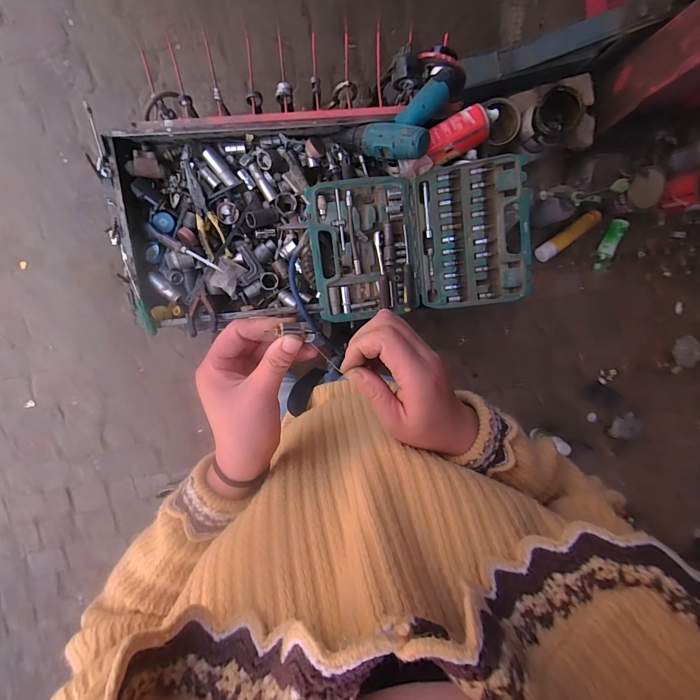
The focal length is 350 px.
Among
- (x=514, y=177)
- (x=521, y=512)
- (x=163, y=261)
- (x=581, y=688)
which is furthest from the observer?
(x=163, y=261)

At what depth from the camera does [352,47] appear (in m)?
1.246

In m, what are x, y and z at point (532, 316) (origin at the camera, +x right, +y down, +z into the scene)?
(0.758, -0.141, 1.452)

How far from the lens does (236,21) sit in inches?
46.59

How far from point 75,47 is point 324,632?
1.813 meters

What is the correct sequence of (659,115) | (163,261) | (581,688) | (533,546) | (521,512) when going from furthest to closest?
(659,115) > (163,261) > (521,512) > (533,546) > (581,688)

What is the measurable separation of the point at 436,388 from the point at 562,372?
5.100ft

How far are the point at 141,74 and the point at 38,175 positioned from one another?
0.516m

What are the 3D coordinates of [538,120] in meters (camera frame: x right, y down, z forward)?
(0.588, -0.716, 1.088)

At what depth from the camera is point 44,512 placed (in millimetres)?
1375

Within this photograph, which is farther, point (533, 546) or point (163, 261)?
point (163, 261)

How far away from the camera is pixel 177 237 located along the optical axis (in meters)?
0.676

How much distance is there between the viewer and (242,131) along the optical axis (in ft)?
2.053

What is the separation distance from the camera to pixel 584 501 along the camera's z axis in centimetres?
32.6

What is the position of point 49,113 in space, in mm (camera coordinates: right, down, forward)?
(-1054, -830, 1224)

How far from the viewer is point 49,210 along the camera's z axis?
4.141ft

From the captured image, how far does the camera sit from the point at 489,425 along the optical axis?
296 millimetres

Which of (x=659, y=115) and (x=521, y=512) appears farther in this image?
(x=659, y=115)

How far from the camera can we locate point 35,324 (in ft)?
4.308

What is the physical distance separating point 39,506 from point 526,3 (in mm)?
2563

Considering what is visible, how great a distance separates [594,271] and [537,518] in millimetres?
1494

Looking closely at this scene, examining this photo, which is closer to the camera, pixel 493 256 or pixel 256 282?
pixel 493 256

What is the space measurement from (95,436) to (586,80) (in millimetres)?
2161
